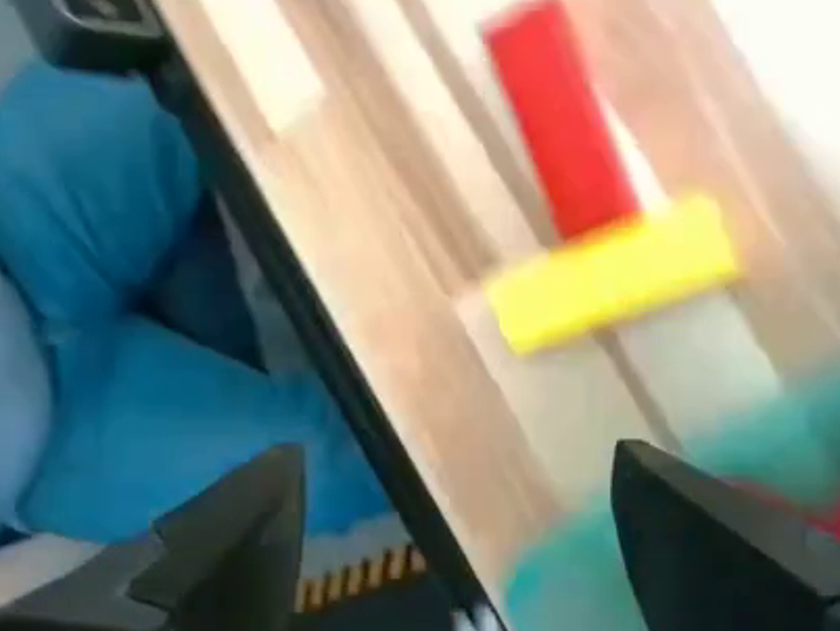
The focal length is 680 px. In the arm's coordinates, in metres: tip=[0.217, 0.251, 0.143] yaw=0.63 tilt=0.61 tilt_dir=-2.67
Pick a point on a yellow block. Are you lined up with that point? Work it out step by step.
Yellow block: pixel (640, 266)
Going straight down, the gripper lands at: (670, 317)
Error right in the image ≈ -0.008 m
Error up in the image ≈ 0.018 m
Image right, in the arm's axes = (cos(yaw), sin(yaw)) = (cos(0.63), sin(0.63)) = (0.808, 0.589)
Image up, in the arm's axes = (-sin(yaw), cos(yaw)) = (-0.589, 0.808)
Move = error right × image right + error up × image up = -0.008 × (0.808, 0.589) + 0.018 × (-0.589, 0.808) = (-0.017, 0.010) m
Goal = tip + move = (0.217, 0.251) + (-0.017, 0.010) = (0.200, 0.261) m
Length of the move = √((-0.017)² + 0.010²) = 0.01972 m
Lined up (within 0.02 m)? 0.01972 < 0.02, so yes
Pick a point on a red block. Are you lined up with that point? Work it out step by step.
Red block: pixel (533, 47)
Going straight down, the gripper lands at: (670, 317)
Error right in the image ≈ -0.046 m
Error up in the image ≈ 0.084 m
Image right, in the arm's axes = (cos(yaw), sin(yaw)) = (cos(0.63), sin(0.63)) = (0.808, 0.589)
Image up, in the arm's axes = (-sin(yaw), cos(yaw)) = (-0.589, 0.808)
Move = error right × image right + error up × image up = -0.046 × (0.808, 0.589) + 0.084 × (-0.589, 0.808) = (-0.087, 0.041) m
Goal = tip + move = (0.217, 0.251) + (-0.087, 0.041) = (0.130, 0.292) m
Length of the move = √((-0.087)² + 0.041²) = 0.096 m
Lined up (within 0.02 m)? 0.096 ≥ 0.02, so no
